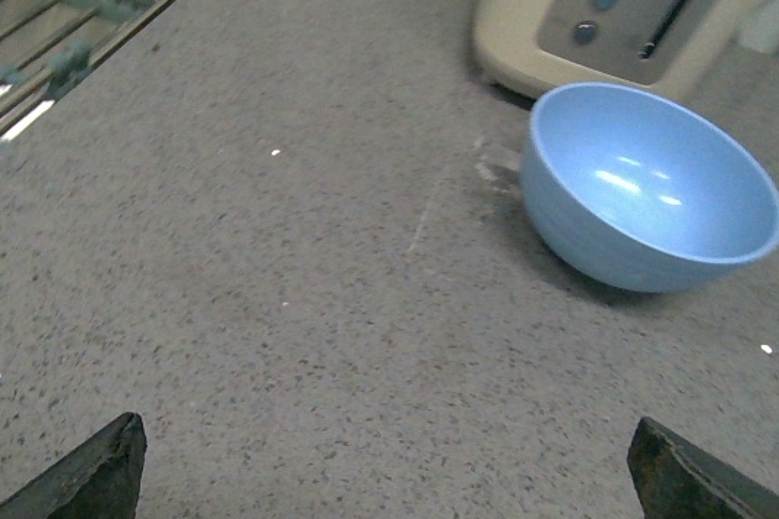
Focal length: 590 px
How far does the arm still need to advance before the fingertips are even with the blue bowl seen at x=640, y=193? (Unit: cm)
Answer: 26.7cm
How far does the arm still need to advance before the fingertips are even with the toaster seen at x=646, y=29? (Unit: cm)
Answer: 30.7cm
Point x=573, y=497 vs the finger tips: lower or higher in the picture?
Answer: Lower
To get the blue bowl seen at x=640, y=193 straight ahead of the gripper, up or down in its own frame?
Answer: Down
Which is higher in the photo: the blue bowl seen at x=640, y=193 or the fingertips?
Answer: The blue bowl seen at x=640, y=193
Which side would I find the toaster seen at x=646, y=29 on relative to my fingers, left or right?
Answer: Right
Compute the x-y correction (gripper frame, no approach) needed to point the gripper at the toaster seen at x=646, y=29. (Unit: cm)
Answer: Right: 18.0cm, up: 5.0cm
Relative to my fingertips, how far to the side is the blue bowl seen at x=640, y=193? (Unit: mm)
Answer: Right: 181mm
